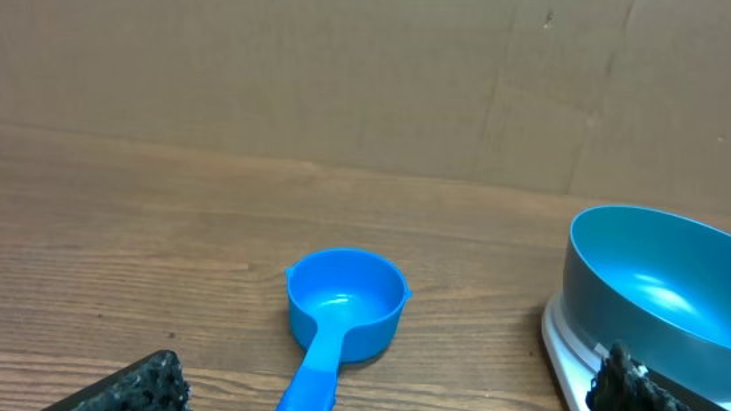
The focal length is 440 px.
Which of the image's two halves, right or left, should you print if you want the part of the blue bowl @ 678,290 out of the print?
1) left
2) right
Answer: 1
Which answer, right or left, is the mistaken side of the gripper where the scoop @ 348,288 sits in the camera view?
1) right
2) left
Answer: 1
